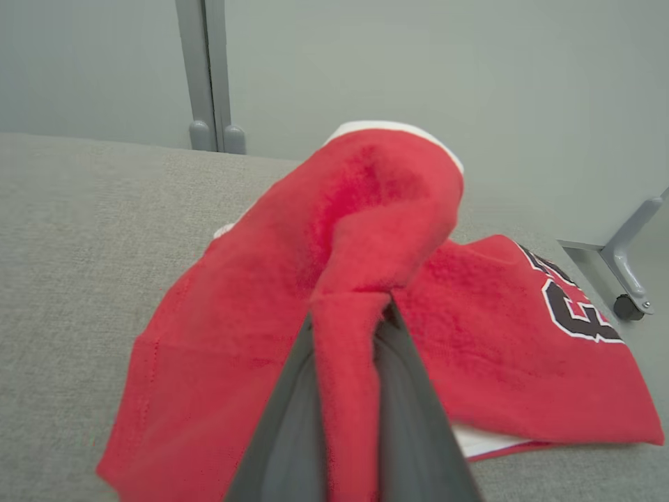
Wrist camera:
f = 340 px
how far is it point (x=555, y=192) to point (x=171, y=105)
(in meters) Number only.
0.873
Where along the depth axis is point (x=555, y=192), counting from the camera? (in meters) Number only.
0.812
As seen in the photo, which lies farther from the camera: point (x=598, y=473) or point (x=511, y=80)?
point (x=511, y=80)
